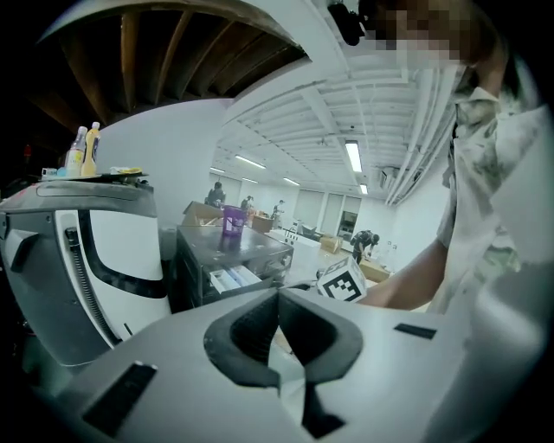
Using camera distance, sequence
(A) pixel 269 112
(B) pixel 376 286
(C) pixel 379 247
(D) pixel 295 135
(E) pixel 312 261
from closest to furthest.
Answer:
1. (B) pixel 376 286
2. (A) pixel 269 112
3. (D) pixel 295 135
4. (E) pixel 312 261
5. (C) pixel 379 247

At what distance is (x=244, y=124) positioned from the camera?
239.9 centimetres

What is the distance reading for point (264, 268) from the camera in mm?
642

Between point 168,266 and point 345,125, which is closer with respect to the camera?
point 168,266

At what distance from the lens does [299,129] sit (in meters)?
2.243

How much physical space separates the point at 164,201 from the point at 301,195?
4.556 m

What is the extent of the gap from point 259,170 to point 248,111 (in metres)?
3.296

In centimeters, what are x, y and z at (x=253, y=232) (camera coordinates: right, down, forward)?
(-18.4, 7.4, 103.1)

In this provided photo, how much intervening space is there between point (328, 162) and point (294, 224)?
237.6cm

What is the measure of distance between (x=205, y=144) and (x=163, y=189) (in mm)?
843

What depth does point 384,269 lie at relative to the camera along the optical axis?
2.129m

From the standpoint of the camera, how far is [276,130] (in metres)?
2.455

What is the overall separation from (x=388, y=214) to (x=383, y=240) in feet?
3.374

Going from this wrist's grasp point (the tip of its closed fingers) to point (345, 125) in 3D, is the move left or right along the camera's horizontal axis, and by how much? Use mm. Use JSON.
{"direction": "right", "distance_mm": 1159}

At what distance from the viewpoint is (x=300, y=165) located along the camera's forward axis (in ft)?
13.440

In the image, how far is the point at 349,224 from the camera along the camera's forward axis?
4.676m

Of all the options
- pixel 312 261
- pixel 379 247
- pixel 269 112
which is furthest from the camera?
pixel 379 247

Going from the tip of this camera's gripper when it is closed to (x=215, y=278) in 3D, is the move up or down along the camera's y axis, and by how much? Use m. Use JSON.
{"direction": "down", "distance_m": 0.155}

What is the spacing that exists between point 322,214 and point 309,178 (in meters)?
1.452

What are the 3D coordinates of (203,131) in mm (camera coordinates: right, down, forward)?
(-991, -1265, 1437)

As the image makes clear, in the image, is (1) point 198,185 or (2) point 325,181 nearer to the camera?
(1) point 198,185

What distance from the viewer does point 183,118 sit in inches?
45.11

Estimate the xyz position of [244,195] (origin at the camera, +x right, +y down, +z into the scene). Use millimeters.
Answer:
(-1320, -1134, 5296)

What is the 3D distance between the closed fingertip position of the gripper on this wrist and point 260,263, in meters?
0.526

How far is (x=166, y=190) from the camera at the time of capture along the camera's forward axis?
128.1 centimetres

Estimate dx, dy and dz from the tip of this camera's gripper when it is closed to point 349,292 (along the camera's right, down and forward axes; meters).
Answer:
(0.114, 0.063, 0.076)
